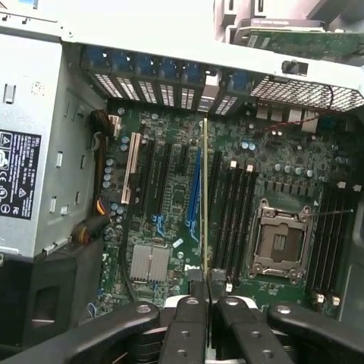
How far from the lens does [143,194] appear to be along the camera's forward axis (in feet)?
1.189

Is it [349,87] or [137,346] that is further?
[349,87]

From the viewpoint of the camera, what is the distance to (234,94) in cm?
26.8

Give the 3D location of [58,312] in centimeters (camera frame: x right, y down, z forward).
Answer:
(-10.3, 10.9, 24.8)

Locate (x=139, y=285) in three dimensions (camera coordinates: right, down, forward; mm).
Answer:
(-54, 130, 373)

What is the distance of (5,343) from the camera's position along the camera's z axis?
22.8 cm

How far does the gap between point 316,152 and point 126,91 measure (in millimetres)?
242

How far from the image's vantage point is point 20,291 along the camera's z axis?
0.227 meters

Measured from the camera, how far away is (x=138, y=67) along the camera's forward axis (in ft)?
0.843

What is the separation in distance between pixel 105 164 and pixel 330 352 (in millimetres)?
321

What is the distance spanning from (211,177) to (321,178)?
13.9 centimetres

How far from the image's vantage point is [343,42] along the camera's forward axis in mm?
320

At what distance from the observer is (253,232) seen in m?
0.371

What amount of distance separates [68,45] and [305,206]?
313mm

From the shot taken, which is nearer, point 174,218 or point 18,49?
point 18,49

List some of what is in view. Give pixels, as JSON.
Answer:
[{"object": "ram", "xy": [206, 196]}]

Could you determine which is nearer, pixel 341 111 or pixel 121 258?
pixel 341 111

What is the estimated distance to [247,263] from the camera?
373 mm
